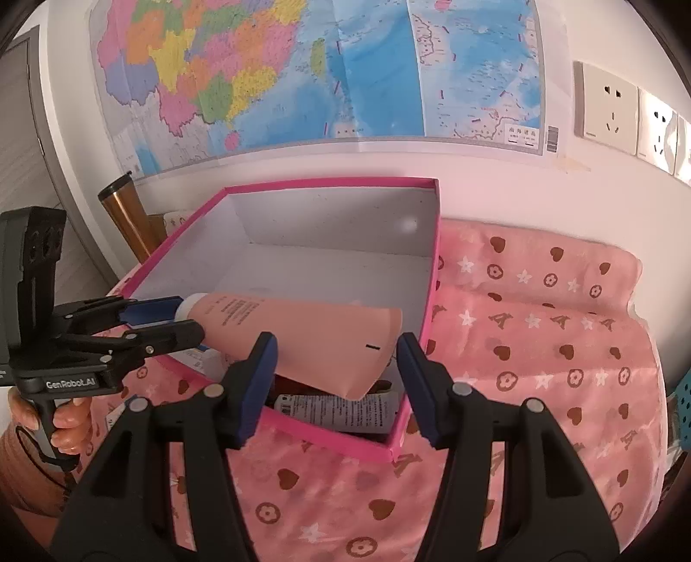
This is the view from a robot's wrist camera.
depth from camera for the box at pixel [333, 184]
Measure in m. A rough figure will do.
roughly 0.29m
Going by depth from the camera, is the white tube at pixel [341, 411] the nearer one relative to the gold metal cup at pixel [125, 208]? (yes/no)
yes
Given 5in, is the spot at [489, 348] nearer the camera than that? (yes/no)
no
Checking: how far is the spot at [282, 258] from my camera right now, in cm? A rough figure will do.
roughly 37cm
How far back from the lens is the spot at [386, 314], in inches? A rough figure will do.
roughly 5in
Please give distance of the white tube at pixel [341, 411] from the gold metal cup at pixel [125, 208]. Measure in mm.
roughly 510mm
